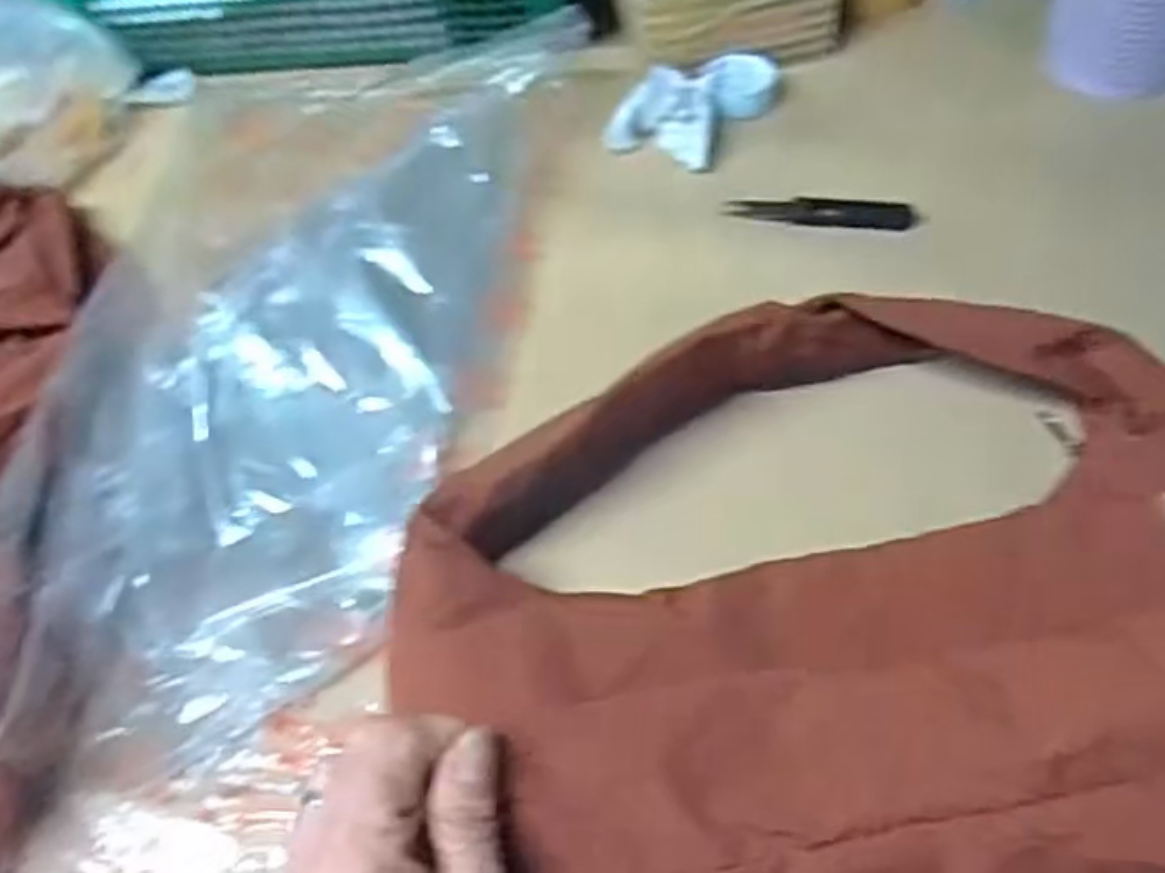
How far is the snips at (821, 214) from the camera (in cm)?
59.3
